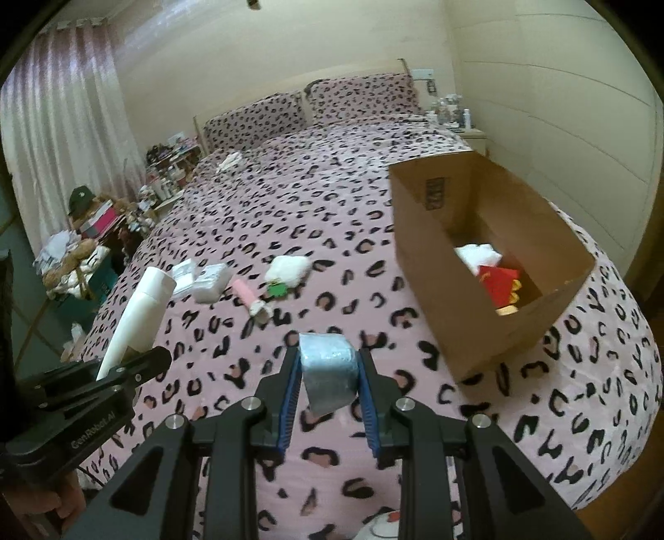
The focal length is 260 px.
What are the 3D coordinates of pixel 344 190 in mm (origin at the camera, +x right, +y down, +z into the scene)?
(47, -254, 642)

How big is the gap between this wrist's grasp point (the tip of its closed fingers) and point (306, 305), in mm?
261

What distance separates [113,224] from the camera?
1.116 metres

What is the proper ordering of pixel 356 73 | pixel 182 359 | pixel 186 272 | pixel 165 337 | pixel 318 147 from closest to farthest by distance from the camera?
pixel 182 359 → pixel 165 337 → pixel 186 272 → pixel 318 147 → pixel 356 73

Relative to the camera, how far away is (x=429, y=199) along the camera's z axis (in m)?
0.324

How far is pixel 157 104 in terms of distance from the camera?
1326 millimetres

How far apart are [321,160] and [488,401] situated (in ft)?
2.995

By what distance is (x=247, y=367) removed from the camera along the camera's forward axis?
1.136ft

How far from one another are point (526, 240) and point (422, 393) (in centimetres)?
22.8

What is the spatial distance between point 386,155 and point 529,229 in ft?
2.315

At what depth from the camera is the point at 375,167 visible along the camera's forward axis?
0.725m

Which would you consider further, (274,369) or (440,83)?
(440,83)

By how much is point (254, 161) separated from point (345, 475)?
1.343 metres

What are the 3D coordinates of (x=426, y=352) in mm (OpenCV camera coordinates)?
(125, 83, 295)

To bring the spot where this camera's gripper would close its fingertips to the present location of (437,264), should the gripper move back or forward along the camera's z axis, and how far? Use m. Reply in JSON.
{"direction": "forward", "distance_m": 0.099}

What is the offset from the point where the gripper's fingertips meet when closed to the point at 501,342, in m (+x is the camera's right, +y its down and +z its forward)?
(0.152, 0.013, 0.052)

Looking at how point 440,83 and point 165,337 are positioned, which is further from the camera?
point 440,83

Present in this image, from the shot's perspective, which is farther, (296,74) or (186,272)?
(296,74)

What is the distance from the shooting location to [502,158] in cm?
119.2

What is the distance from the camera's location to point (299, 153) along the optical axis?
1.041m

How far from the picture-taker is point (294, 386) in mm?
92

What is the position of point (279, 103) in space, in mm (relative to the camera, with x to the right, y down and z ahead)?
(-321, -1225, 1368)

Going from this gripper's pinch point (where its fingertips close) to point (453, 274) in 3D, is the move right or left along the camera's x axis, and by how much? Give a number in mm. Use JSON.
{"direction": "right", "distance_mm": 107}

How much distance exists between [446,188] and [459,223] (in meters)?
0.074

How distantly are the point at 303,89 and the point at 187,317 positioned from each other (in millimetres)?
1694

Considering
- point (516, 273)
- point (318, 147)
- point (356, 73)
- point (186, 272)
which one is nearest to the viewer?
point (516, 273)

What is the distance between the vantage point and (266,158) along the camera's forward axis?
3.783ft
